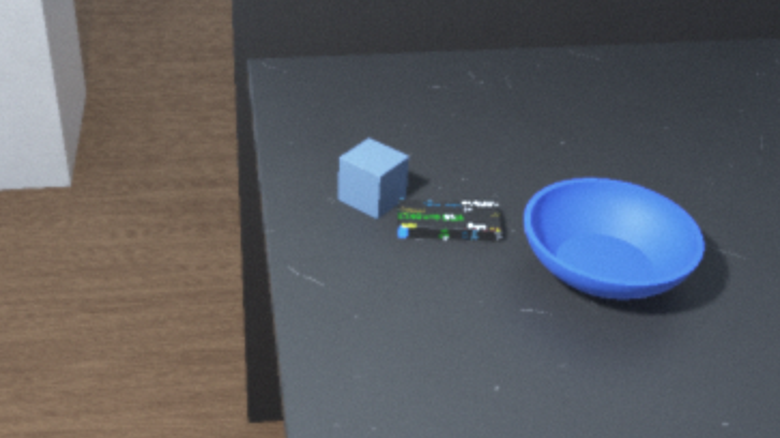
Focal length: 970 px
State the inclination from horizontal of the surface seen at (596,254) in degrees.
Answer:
0
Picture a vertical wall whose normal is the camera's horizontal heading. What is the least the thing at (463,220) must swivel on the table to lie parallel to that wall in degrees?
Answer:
1
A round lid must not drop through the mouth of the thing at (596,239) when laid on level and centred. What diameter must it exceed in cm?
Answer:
12.5
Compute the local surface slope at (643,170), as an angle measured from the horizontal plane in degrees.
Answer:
0
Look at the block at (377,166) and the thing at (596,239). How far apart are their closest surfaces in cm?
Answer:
10.9
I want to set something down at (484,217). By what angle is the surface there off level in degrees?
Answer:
1
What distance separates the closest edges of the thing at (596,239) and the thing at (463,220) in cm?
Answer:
2.6
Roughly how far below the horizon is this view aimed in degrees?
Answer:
37
